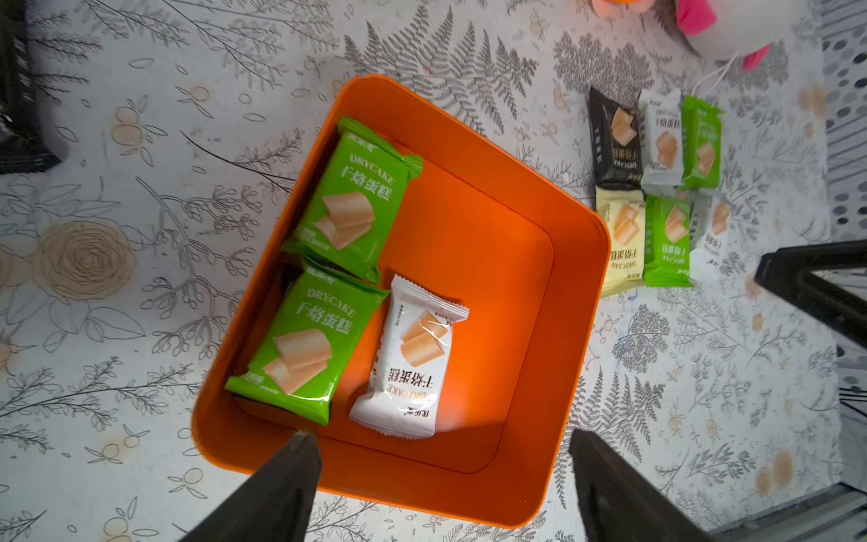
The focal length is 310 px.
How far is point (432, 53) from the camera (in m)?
0.23
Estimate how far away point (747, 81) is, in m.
0.36
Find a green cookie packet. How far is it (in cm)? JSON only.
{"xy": [666, 249], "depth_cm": 28.1}
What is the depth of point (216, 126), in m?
0.18
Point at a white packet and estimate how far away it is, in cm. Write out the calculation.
Pixel: (395, 409)
Edges: (378, 350), (445, 372)
Span in pixels = √((445 - 378)² + (372 - 350)²) = 71 px
Real span ≈ 4.6 cm
Distance = focal length × real span / span in pixels = 310 × 4.6 / 71 = 20.1 cm
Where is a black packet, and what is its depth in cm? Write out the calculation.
Pixel: (615, 156)
Edges: (612, 100), (620, 189)
Span in pixels = √((620 - 612)² + (189 - 100)²) = 89 px
Real span ≈ 7.4 cm
Distance = focal length × real span / span in pixels = 310 × 7.4 / 89 = 25.8 cm
